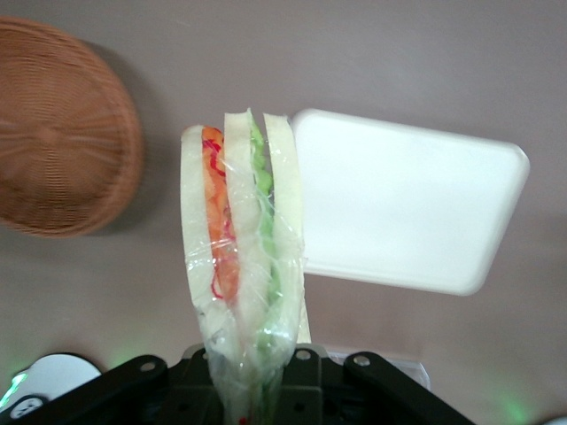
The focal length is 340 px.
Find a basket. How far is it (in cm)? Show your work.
Location: (61, 133)
Endpoints: (72, 36), (72, 235)
Size in the image = 235 - 36 = 199 px
Physical size ≈ 27.3 cm
Depth = focal length · physical size / size in the image = 340 · 27.3 / 199 = 46.6 cm
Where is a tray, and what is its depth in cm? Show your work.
Location: (407, 199)
Endpoints: (386, 284), (413, 127)
Size in the image = √((413 - 386)² + (284 - 127)²) = 159 px
Physical size ≈ 27.1 cm
Depth = focal length · physical size / size in the image = 340 · 27.1 / 159 = 57.9 cm
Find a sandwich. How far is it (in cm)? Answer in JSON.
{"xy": [241, 257], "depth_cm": 12.1}
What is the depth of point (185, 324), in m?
0.631
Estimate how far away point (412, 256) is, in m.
0.595
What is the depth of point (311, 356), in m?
0.116
